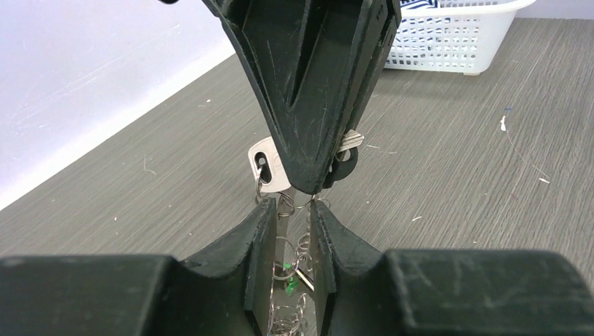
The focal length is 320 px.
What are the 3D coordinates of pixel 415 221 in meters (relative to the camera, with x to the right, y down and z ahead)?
(0.111, 0.050, 0.294)

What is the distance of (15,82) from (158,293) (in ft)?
2.037

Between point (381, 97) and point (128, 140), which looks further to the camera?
point (128, 140)

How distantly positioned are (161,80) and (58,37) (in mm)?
175

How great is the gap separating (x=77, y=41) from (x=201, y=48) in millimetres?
230

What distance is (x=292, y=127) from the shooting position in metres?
0.127

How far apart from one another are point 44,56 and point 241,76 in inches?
12.28

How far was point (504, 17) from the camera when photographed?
353mm

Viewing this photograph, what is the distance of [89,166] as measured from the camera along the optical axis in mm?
502

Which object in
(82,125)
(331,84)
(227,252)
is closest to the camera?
(227,252)

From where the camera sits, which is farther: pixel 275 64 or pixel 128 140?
pixel 128 140

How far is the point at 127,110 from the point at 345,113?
596mm

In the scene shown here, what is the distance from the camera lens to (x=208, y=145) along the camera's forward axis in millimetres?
464

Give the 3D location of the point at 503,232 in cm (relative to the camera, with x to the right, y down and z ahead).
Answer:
(17.7, 5.5, 26.6)

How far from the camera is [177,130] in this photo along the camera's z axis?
51.7 cm

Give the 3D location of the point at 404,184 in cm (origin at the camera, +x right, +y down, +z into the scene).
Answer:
(11.3, 1.7, 32.9)

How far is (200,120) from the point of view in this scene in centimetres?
52.3

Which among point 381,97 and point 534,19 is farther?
point 534,19

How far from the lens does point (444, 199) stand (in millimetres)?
304

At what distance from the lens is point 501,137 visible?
1.120 feet

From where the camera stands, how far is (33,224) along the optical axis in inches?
17.02

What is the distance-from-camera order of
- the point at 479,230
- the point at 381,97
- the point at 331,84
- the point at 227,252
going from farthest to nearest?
the point at 381,97 > the point at 479,230 > the point at 331,84 > the point at 227,252

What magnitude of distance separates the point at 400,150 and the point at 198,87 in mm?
426
